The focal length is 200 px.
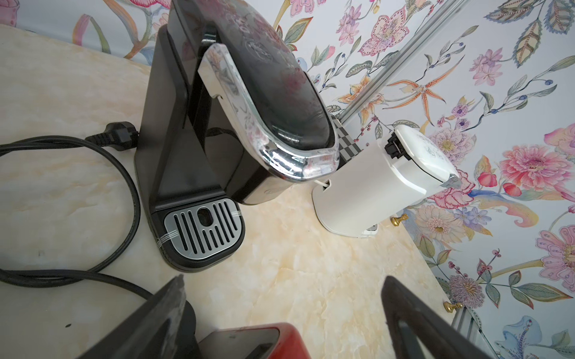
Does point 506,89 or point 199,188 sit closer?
point 199,188

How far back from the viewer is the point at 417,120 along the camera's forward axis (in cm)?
71.6

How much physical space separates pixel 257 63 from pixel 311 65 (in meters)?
0.548

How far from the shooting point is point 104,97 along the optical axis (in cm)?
32.0

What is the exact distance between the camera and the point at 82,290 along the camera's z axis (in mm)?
200

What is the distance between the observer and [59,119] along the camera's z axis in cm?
26.7

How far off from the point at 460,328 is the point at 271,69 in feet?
2.561

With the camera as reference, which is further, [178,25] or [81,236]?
[81,236]

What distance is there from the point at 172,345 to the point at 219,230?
207mm

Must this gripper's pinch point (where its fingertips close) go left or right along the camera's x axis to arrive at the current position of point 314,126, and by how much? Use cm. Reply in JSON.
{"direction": "right", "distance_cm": 2.2}

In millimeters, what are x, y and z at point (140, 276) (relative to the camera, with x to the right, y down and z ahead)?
(-165, 109, 230)

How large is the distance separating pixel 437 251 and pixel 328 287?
534mm

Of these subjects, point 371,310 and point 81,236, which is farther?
point 371,310

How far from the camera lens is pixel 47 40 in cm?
31.8

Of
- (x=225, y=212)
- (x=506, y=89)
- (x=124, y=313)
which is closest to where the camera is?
(x=124, y=313)

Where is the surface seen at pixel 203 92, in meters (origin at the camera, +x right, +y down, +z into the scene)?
(-0.063, -0.060, 0.157)

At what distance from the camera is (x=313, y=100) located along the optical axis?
16.6 cm

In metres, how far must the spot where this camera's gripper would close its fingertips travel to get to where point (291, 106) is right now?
0.106

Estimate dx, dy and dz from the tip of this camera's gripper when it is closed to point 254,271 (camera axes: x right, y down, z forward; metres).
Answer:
(-0.047, 0.088, 0.212)

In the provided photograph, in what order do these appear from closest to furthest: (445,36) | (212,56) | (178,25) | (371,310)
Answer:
(212,56)
(178,25)
(371,310)
(445,36)

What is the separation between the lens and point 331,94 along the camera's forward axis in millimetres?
765

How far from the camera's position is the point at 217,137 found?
0.161m

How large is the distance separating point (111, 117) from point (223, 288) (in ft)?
0.964

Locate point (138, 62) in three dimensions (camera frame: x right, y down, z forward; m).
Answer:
(-0.291, -0.208, 0.399)

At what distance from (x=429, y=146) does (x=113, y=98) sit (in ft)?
1.761

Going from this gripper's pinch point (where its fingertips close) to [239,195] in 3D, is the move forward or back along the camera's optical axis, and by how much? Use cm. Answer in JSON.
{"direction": "forward", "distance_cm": 7.2}

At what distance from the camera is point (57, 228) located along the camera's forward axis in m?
0.213
